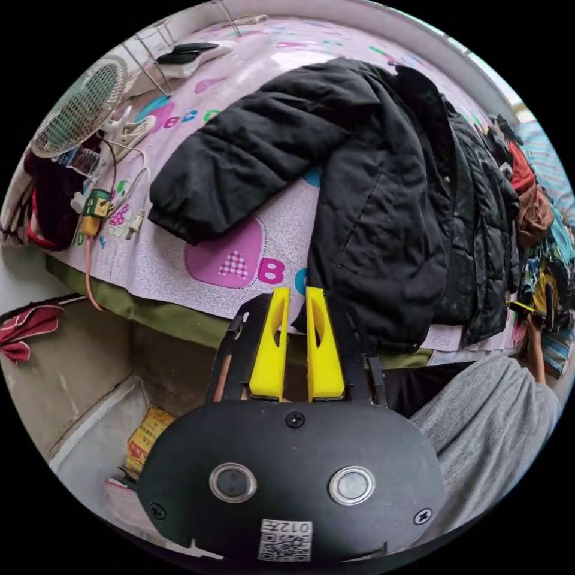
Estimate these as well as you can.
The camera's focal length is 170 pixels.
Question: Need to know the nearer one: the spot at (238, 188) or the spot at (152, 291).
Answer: spot at (238, 188)

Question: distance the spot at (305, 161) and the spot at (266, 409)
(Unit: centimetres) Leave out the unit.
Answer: 25.4

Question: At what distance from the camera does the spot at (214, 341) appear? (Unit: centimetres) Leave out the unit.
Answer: 23.2

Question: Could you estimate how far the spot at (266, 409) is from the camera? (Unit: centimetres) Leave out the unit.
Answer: 4.9

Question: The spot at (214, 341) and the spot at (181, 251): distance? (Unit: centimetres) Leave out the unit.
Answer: 14.1

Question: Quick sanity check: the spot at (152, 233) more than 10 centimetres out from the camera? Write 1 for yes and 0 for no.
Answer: 1

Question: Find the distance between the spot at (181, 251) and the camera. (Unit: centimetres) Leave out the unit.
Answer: 20.9

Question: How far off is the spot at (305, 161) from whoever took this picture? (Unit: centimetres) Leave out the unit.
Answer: 18.3

